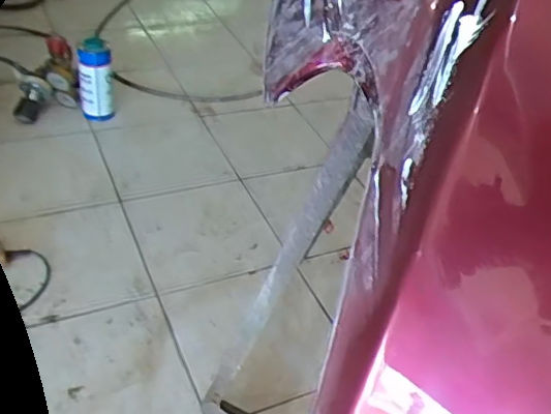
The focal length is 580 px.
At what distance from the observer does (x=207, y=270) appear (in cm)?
120.4

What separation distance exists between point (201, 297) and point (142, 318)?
0.123 meters

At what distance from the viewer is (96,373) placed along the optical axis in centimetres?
99.6

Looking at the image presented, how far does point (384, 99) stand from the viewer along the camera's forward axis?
1.486ft

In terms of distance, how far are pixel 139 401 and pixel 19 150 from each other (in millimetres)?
727

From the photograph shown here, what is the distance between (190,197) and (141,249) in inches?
8.08

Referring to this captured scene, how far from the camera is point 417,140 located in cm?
42.6

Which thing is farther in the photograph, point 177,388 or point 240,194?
point 240,194

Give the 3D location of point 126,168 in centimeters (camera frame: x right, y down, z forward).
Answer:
(-35.7, -9.3, 140.1)

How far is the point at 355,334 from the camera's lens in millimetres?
422

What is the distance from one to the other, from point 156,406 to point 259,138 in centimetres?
83.7

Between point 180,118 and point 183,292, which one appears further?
point 180,118

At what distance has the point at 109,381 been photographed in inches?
38.84

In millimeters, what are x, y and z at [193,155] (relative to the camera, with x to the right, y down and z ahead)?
(-208, -130, 1487)

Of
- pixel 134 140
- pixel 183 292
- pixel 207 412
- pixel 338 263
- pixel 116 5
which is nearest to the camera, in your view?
pixel 207 412

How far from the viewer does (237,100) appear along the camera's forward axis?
5.619ft

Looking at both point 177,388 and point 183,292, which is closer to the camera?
point 177,388

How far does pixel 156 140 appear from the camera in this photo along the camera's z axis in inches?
59.88

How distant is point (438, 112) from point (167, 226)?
3.050 ft

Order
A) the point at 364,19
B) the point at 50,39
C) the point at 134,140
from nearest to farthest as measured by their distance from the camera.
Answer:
the point at 364,19, the point at 134,140, the point at 50,39

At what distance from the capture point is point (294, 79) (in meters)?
0.492

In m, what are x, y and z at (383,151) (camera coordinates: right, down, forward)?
(0.080, -0.041, 0.438)

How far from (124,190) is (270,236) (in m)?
0.354
